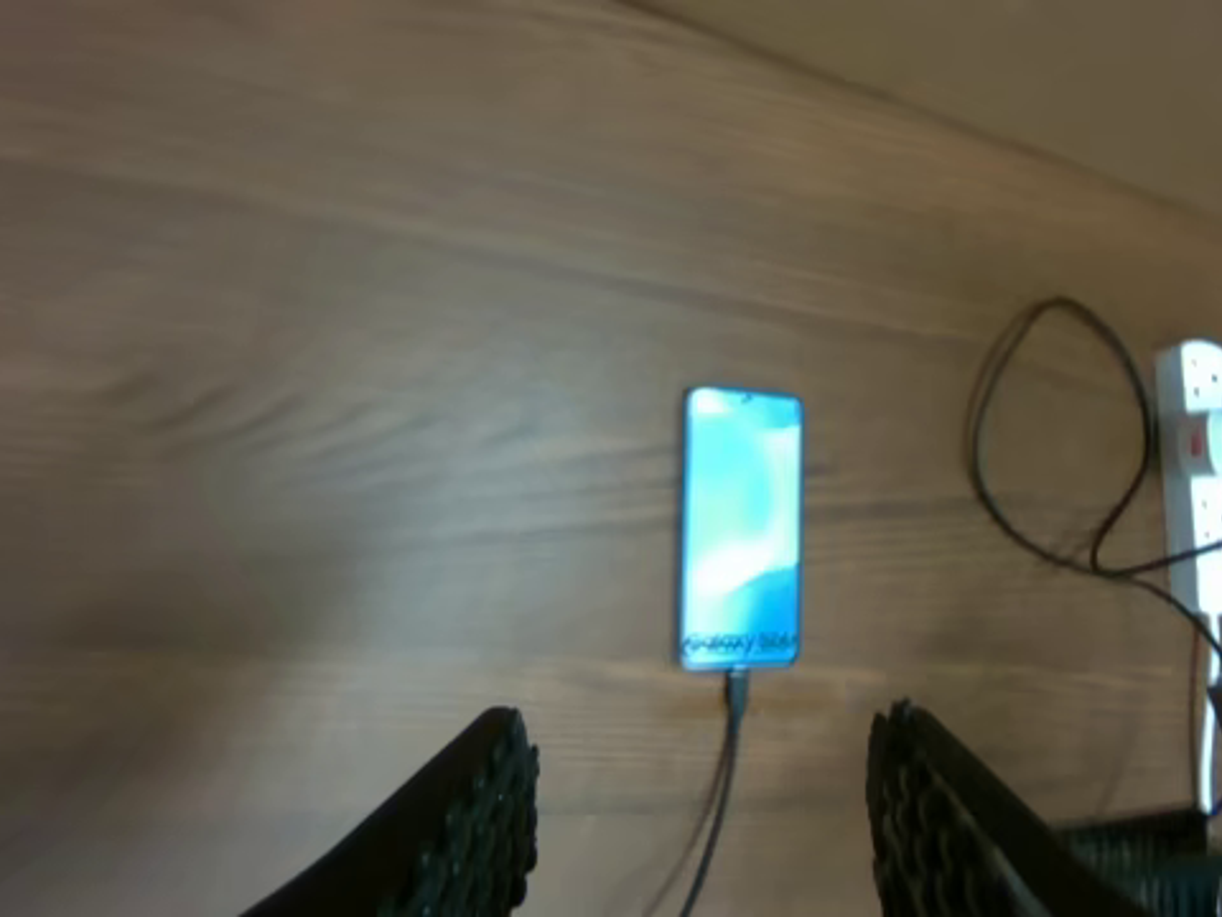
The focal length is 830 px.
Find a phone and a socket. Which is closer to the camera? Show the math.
Phone: pixel (742, 436), depth ≈ 47.7 cm
Socket: pixel (1195, 365), depth ≈ 62.9 cm
Depths: 47.7 < 62.9
Answer: phone
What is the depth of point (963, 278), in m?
0.572
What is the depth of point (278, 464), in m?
0.386
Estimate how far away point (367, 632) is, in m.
0.395
